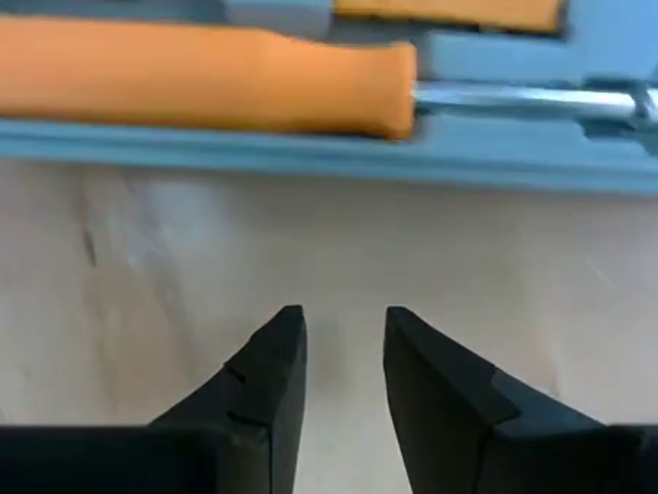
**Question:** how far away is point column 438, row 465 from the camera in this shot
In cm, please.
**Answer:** approx. 7.5 cm

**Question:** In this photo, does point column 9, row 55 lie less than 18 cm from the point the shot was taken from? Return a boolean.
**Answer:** true

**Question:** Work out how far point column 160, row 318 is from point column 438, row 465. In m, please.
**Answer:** approx. 0.076 m

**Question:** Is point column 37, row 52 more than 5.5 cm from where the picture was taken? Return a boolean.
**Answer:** true

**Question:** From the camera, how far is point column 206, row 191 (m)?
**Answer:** approx. 0.118 m

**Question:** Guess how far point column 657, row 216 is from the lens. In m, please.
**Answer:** approx. 0.126 m

